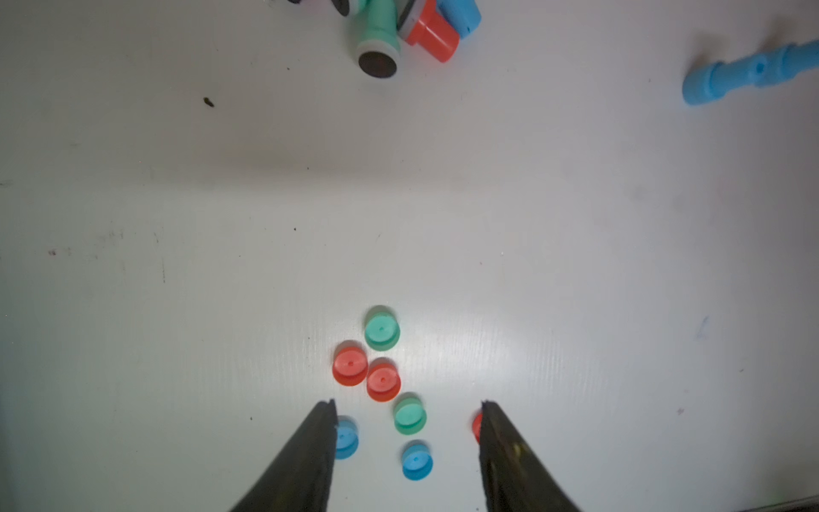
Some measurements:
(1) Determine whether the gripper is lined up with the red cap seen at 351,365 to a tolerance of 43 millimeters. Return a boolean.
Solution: false
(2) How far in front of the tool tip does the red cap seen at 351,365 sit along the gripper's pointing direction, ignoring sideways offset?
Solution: The red cap seen at 351,365: 9.4 centimeters.
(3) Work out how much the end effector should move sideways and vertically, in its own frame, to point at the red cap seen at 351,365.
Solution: Go 4.3 centimeters to the left and 7.8 centimeters down.
